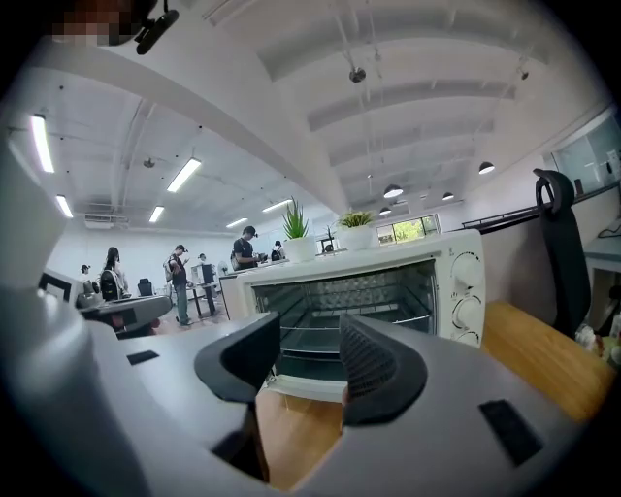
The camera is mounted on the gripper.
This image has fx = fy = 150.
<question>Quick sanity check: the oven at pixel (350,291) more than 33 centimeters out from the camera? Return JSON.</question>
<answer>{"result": true}</answer>
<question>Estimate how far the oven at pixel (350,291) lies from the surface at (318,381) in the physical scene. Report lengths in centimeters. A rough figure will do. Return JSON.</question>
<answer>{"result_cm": 27}</answer>
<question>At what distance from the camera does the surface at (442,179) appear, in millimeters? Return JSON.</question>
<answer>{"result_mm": 4426}</answer>
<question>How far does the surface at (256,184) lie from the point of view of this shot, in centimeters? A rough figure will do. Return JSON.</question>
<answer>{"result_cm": 460}</answer>
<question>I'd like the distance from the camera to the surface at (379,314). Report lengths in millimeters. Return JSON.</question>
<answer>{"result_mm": 376}</answer>
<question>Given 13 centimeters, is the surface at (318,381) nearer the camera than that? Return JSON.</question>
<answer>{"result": false}</answer>
